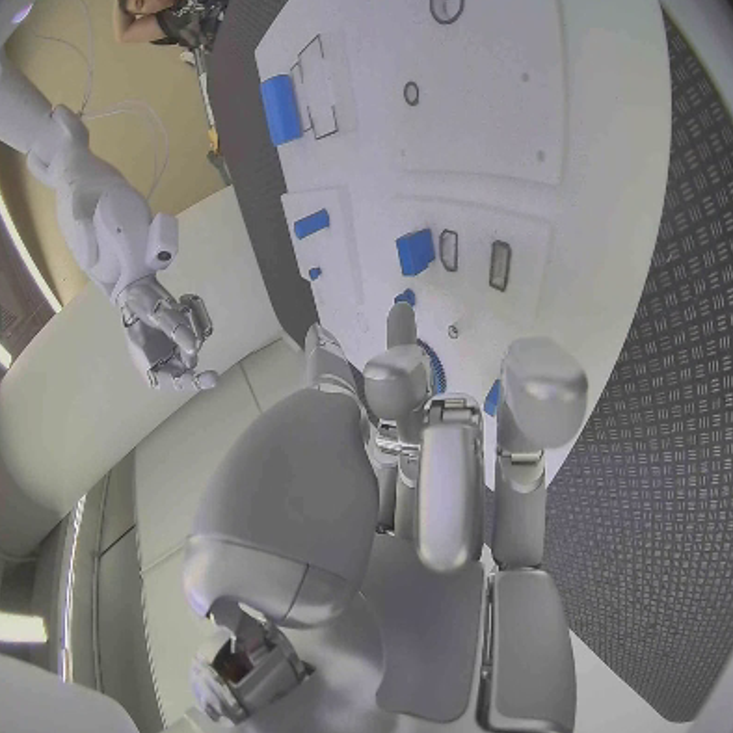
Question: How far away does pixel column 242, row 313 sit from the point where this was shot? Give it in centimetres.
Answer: 144.8 centimetres.

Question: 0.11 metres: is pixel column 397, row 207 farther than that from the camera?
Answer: Yes

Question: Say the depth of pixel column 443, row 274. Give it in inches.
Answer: 6.8 inches or so.

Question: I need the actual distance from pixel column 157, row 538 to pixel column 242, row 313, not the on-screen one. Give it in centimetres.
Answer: Roughly 118.9 centimetres.

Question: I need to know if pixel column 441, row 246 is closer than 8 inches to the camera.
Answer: Yes

